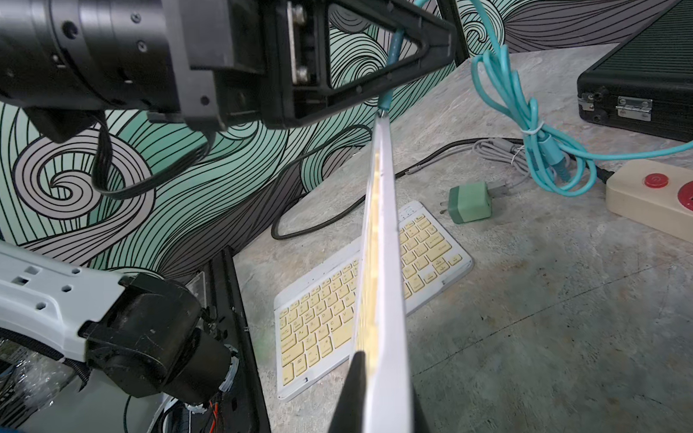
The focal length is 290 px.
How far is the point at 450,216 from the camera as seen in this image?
0.348m

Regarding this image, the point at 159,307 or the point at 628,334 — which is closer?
the point at 628,334

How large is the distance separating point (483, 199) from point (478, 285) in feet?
0.316

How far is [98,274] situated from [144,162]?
291 mm

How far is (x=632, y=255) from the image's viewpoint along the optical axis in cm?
22.8

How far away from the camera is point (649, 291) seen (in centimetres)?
20.7

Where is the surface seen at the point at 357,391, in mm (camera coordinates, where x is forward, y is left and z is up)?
(75, -3, -41)

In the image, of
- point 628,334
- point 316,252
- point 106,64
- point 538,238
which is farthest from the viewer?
point 316,252

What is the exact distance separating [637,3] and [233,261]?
79.5 centimetres

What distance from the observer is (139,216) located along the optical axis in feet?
1.821

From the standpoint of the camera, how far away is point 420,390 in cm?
25.0

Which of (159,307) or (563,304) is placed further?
(159,307)

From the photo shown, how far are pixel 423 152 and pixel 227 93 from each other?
435 mm

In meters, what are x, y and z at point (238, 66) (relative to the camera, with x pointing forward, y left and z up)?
(0.101, 0.036, 0.048)

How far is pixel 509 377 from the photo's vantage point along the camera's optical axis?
0.221m

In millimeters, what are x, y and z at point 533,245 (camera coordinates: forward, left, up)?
(281, -191, -27)

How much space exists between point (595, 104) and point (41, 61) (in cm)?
46.3

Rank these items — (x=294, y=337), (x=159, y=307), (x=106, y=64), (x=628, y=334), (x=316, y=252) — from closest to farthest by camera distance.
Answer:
1. (x=106, y=64)
2. (x=628, y=334)
3. (x=159, y=307)
4. (x=294, y=337)
5. (x=316, y=252)

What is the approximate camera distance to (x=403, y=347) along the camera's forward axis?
0.063 meters

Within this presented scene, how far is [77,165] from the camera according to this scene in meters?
0.493

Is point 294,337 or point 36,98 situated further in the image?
point 294,337

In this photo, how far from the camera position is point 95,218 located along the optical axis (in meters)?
0.528

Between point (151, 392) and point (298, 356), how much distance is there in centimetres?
13.9
